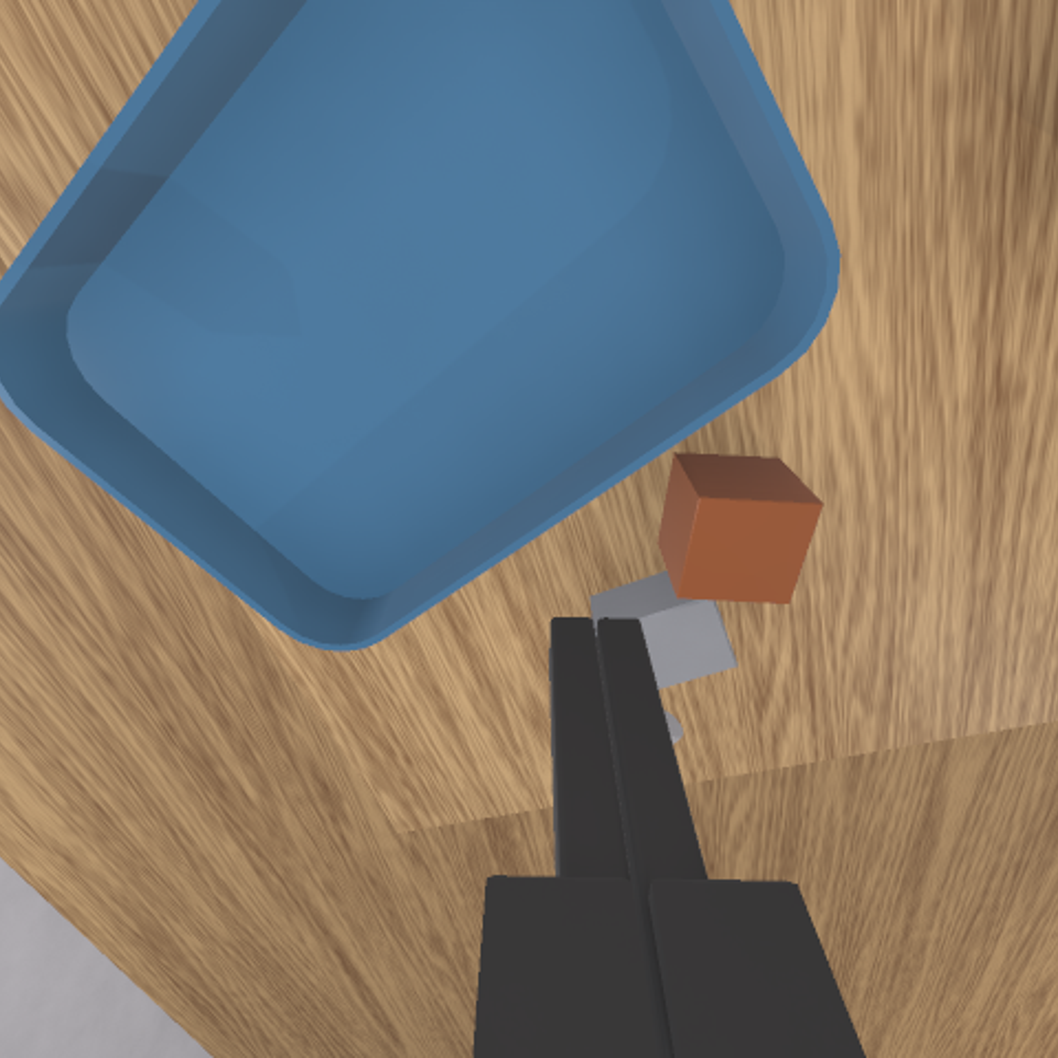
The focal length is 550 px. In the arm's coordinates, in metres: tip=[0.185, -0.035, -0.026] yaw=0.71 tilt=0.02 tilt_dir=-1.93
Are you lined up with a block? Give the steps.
Block: at (671, 629)
Where the gripper would land: (579, 524)
Error right in the image ≈ 0.032 m
Error up in the image ≈ -0.029 m
Image right, in the arm's axes = (cos(yaw), sin(yaw)) = (cos(0.71), sin(0.71)) = (0.758, 0.652)
Image up, in the arm's axes = (-sin(yaw), cos(yaw)) = (-0.652, 0.758)
Move = error right × image right + error up × image up = 0.032 × (0.758, 0.652) + (-0.029) × (-0.652, 0.758) = (0.043, -0.001) m
New position = tip + move = (0.185, -0.035) + (0.043, -0.001) = (0.228, -0.036) m
Distance to move = √(0.043² + (-0.001)²) = 0.043 m
Lined up (within 0.02 m)? 0.043 ≥ 0.02, so no
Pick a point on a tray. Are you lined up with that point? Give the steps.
Tray: at (408, 285)
Where the gripper would land: (579, 524)
Error right in the image ≈ -0.054 m
Error up in the image ≈ 0.080 m
Image right, in the arm's axes = (cos(yaw), sin(yaw)) = (cos(0.71), sin(0.71)) = (0.758, 0.652)
Image up, in the arm's axes = (-sin(yaw), cos(yaw)) = (-0.652, 0.758)
Move = error right × image right + error up × image up = -0.054 × (0.758, 0.652) + 0.080 × (-0.652, 0.758) = (-0.093, 0.025) m
New position = tip + move = (0.185, -0.035) + (-0.093, 0.025) = (0.092, -0.010) m
Distance to move = √((-0.093)² + 0.025²) = 0.096 m
Lined up (within 0.02 m)? 0.096 ≥ 0.02, so no
